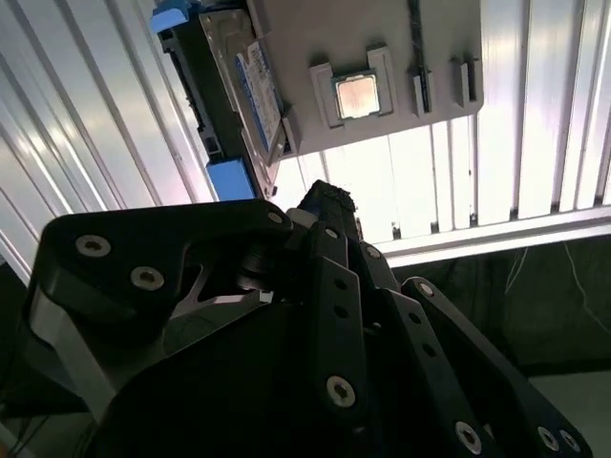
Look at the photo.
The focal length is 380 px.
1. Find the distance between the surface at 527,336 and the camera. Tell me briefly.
Approximately 158.8 cm.
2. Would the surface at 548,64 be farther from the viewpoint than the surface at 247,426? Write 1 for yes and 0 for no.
1
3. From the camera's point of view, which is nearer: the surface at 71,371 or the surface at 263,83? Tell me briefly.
The surface at 71,371 sits closer.
